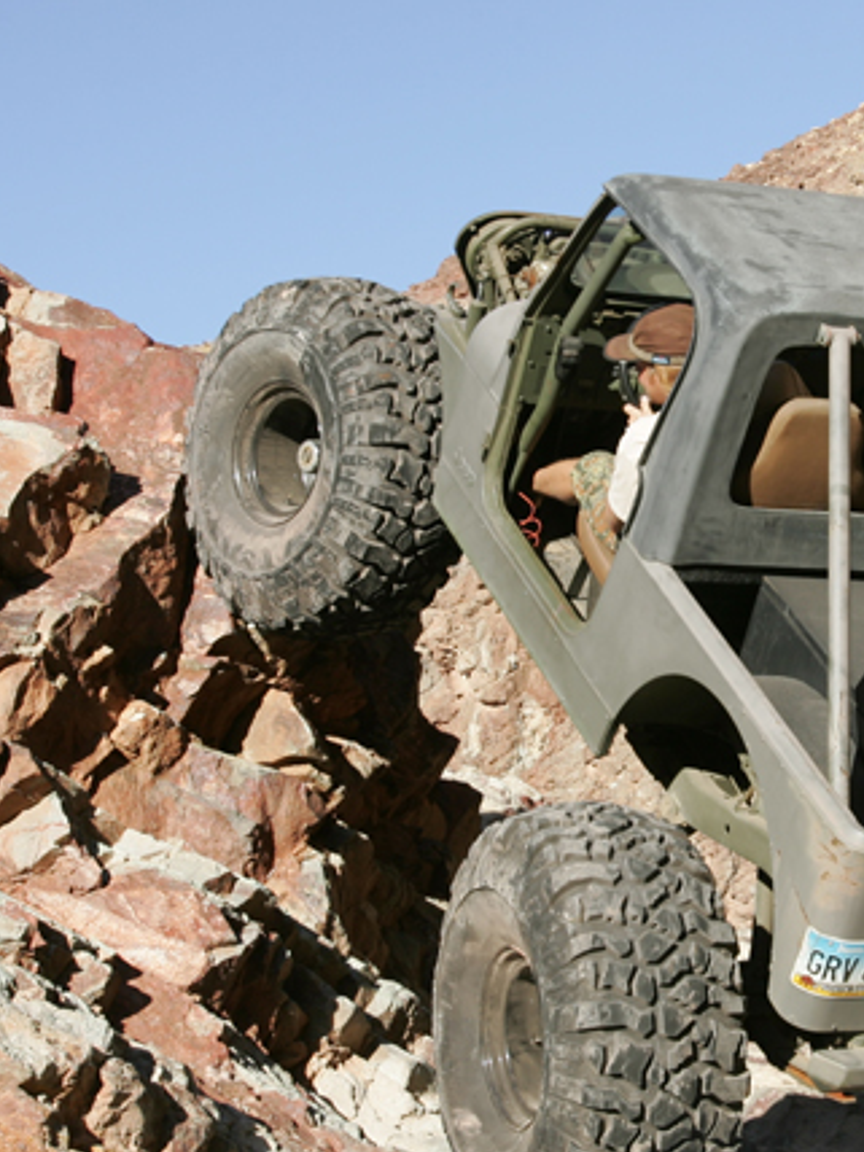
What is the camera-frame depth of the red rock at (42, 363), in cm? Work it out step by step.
Opposite edges: (30, 330), (30, 413)
Actual size across the line of sight: about 34.0 cm
Size in the image = 413 - 330 = 83 px
Focal length: about 1760 px
Depth = focal length * actual size / size in the image = 1760 * 34.0 / 83 = 721.0 cm
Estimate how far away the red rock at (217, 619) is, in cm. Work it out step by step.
Opposite edges: (198, 566), (198, 656)
Actual size across the line of sight: about 34.6 cm
Size in the image = 656 - 566 = 90 px
Depth = focal length * actual size / size in the image = 1760 * 34.6 / 90 = 676.6 cm
